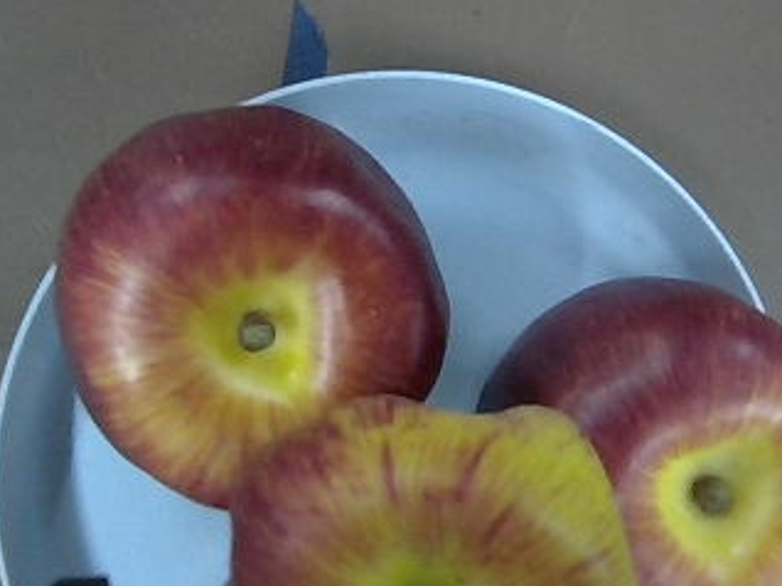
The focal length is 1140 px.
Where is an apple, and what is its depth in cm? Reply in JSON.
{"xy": [249, 284], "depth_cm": 19.9}
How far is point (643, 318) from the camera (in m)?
0.218
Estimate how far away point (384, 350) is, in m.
0.203
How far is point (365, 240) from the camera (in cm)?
20.1
